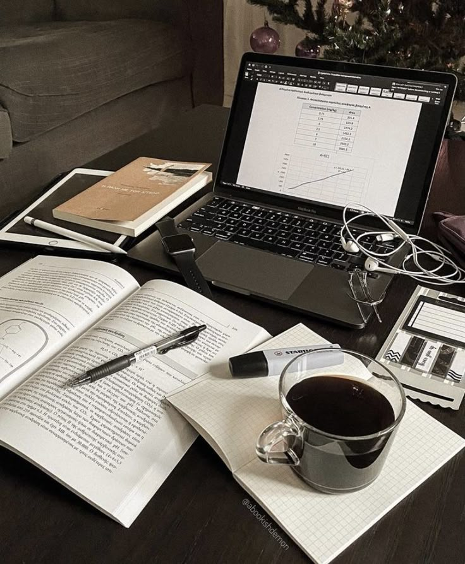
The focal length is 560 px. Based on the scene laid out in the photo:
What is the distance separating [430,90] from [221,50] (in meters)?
1.66

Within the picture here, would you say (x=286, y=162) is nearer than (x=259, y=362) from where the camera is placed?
No

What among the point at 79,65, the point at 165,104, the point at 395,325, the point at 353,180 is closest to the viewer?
the point at 395,325

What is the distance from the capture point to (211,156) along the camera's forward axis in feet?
3.56

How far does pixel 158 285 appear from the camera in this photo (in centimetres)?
70

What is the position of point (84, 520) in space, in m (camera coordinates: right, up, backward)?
(-0.12, -0.19, -0.46)

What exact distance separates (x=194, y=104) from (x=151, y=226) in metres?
1.72

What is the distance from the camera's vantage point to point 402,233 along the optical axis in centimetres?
76

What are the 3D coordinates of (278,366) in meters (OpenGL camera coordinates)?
(0.05, -0.08, -0.56)

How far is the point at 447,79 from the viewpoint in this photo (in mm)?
771

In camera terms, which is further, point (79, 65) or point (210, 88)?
point (210, 88)

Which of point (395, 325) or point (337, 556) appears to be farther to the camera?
point (395, 325)

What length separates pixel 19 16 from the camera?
7.33 feet

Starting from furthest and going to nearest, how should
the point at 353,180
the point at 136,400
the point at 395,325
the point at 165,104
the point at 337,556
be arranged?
the point at 165,104, the point at 353,180, the point at 395,325, the point at 136,400, the point at 337,556

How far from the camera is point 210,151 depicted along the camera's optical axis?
3.64ft

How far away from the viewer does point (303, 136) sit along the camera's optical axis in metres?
0.86

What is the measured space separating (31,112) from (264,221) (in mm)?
1155

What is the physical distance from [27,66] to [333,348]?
5.06ft

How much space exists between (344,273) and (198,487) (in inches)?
14.1

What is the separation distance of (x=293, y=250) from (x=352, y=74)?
283mm

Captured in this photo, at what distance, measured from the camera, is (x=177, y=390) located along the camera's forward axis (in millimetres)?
549

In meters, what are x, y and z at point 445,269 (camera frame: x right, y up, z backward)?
(0.29, 0.02, -0.76)

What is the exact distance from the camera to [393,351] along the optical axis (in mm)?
616
